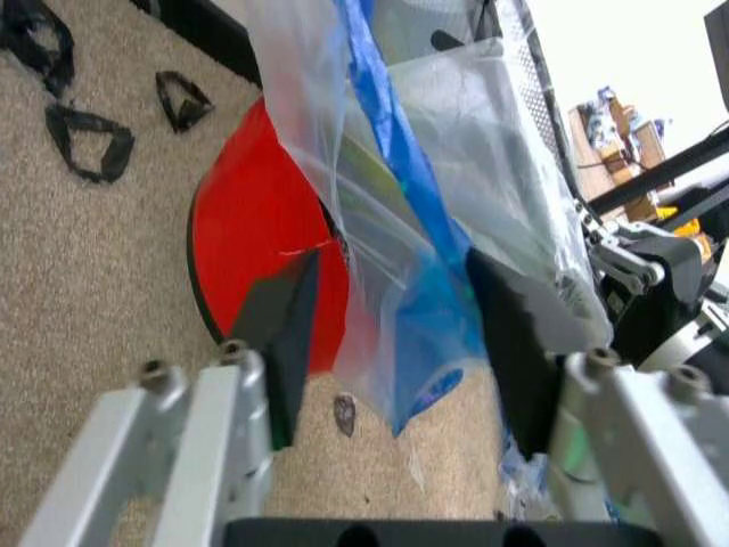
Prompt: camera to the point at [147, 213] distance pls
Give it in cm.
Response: 36.4 cm, roughly.

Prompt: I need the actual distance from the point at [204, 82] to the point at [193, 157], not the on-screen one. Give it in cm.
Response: Roughly 8.6 cm in a straight line.

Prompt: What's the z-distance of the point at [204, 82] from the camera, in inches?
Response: That's 17.9 in.

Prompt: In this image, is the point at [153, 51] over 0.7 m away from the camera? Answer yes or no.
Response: No

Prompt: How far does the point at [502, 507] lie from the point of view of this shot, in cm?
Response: The depth is 67.1 cm.

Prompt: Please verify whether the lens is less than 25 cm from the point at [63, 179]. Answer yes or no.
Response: No

